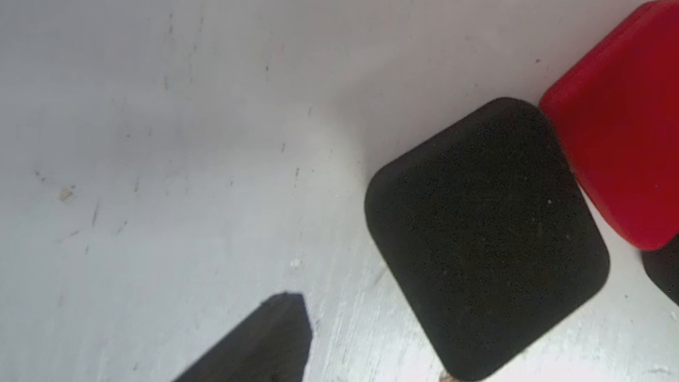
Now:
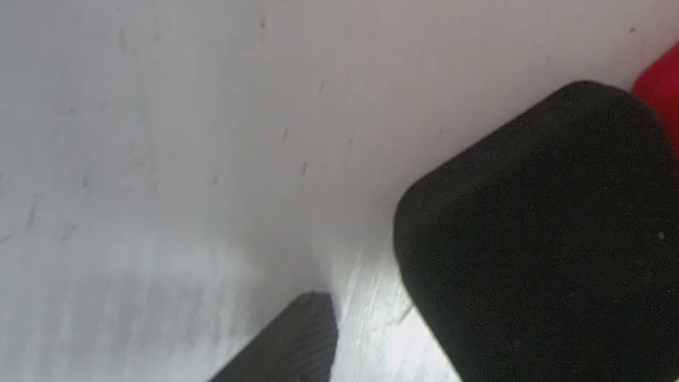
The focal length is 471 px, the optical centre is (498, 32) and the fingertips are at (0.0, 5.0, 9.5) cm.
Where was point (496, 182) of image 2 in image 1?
[431, 164]
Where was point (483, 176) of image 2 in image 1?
[422, 162]
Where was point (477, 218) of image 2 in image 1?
[418, 190]
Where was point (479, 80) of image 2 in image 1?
[426, 101]
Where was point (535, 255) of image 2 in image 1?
[460, 215]
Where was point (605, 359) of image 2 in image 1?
[514, 291]
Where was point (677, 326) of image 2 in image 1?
[565, 269]
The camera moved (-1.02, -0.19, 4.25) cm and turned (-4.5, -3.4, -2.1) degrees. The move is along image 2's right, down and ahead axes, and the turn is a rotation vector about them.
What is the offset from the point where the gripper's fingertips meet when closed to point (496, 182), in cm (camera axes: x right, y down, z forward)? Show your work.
In image 1: (431, 164)
Lens distortion: small
With the camera's turn undone = (431, 164) rotated by (4.5, 3.4, 2.1) degrees = (456, 122)
Disparity in y = 122 - 182 = -60 px
Pixels from centre = 122 - 32 = 90 px
Depth = (focal length * move down - pixels from centre * move ahead) / disparity = (471 * (-0.19) - 90 * 4.25) / (-60) = (-89.49 - 382.5) / (-60) = -471.99 / (-60) = 7.9 cm
Right of the camera: about 0.0 cm
Down from the camera: about 2.3 cm
Offset = (right, down, depth) - fingertips = (0.0, 2.3, 7.9) - (0.0, 5.0, 9.5) = (0.0, -2.7, -1.6) cm
Between the fingers? no
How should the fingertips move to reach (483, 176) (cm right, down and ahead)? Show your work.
In image 1: (422, 162)
Lens distortion: small
With the camera's turn undone = (422, 162) rotated by (4.5, 3.4, 2.1) degrees = (448, 120)
Disparity in y = 120 - 176 = -56 px
Pixels from centre = 120 - 32 = 88 px
Depth = (focal length * move down - pixels from centre * move ahead) / disparity = (471 * (-0.19) - 88 * 4.25) / (-56) = (-89.49 - 374) / (-56) = -463.49 / (-56) = 8.3 cm
Right of the camera = (x - centre x) * depth / focal length = (483 - 498) * 8.3 / 471 = -0.3 cm
Down from the camera = (y - centre y) * depth / focal length = (176 - 32) * 8.3 / 471 = 2.5 cm
Offset = (right, down, depth) - fingertips = (-0.3, 2.5, 8.3) - (0.0, 5.0, 9.5) = (-0.3, -2.5, -1.2) cm
Between the fingers? no
